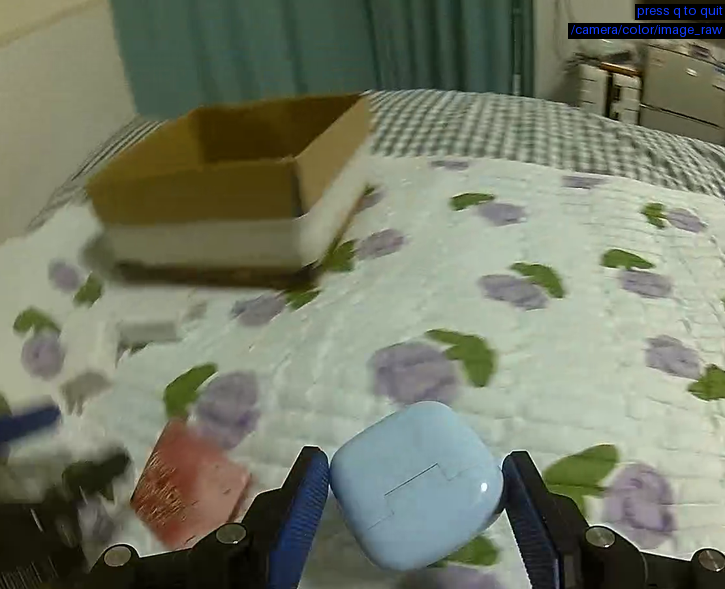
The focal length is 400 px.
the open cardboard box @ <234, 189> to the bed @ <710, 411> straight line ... 33.0 cm
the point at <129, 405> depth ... 24.0 cm
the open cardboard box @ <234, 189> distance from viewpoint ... 26.2 cm
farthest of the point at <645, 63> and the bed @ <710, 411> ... the point at <645, 63>
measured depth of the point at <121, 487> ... 20.6 cm
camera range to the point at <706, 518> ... 11.1 cm
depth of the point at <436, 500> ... 9.0 cm
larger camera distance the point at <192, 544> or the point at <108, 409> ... the point at <108, 409>
